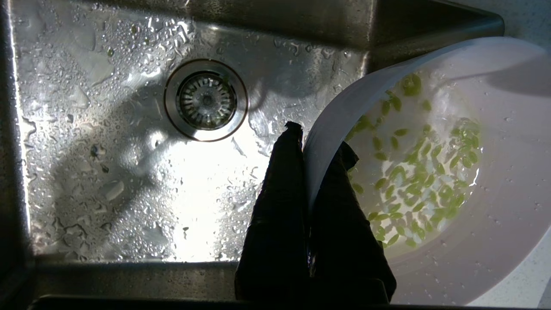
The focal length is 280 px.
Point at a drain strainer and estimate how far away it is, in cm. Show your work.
Location: (205, 94)
Opposite edges: (192, 61), (219, 139)
Apparent span = sqrt((219 - 192)**2 + (139 - 61)**2) = 83 px
True span ~ 11.5 cm
Distance from the camera = focal length * true span / apparent span = 280 * 11.5 / 83 = 38.8 cm
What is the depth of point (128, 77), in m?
0.38
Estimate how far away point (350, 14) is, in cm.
37.9
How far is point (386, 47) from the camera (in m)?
0.37
